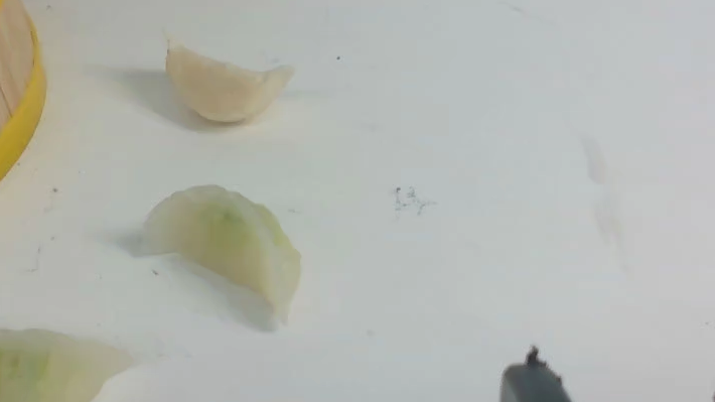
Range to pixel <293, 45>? about 392 mm
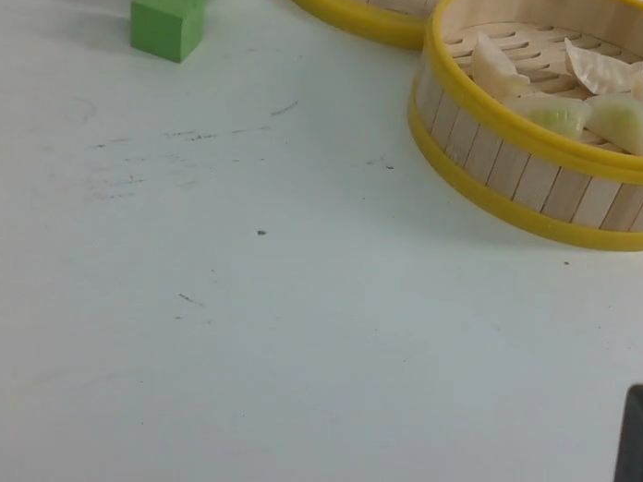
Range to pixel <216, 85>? about 543 mm
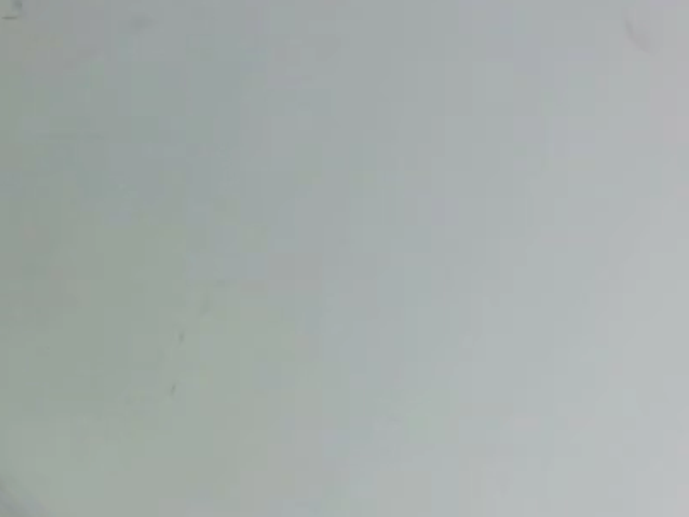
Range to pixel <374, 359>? about 895 mm
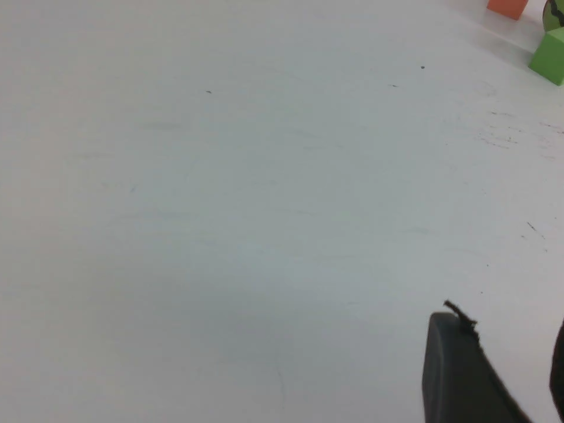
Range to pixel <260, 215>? about 282 mm
